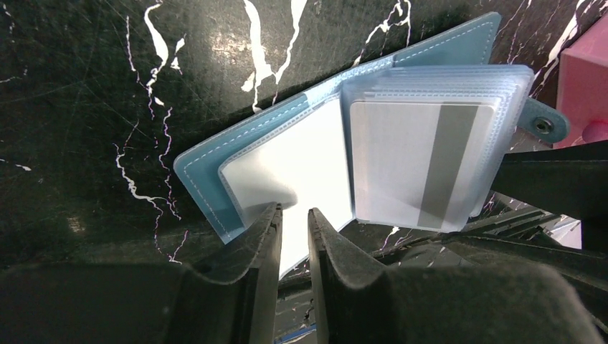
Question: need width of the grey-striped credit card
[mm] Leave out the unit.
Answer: 55

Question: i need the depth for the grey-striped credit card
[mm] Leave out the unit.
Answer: 133

